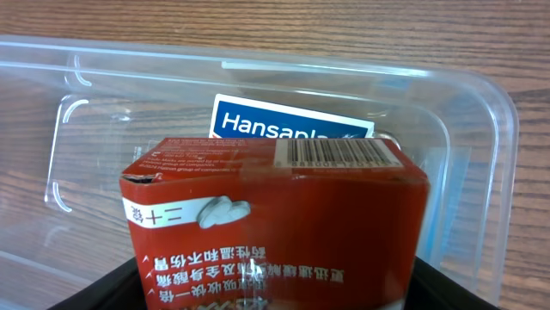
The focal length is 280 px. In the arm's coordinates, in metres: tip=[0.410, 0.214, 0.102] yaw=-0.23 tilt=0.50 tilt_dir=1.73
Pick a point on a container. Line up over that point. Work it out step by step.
Container: pixel (98, 97)
Where the gripper would land: (271, 256)
Gap right in the image ≈ -0.184 m
Gap up in the image ≈ 0.090 m
Image right, in the arm's axes = (cos(yaw), sin(yaw)) = (cos(-0.23), sin(-0.23)) = (0.974, -0.228)
Image up, in the arm's axes = (-sin(yaw), cos(yaw)) = (0.228, 0.974)
Move = gap right × image right + gap up × image up = -0.184 × (0.974, -0.228) + 0.090 × (0.228, 0.974) = (-0.159, 0.130) m
Target = tip + move = (0.410, 0.214) + (-0.159, 0.130) = (0.251, 0.344) m
Distance to move = √((-0.159)² + 0.130²) = 0.205 m
Lined up before moving (within 0.02 m)? 0.205 ≥ 0.02, so no
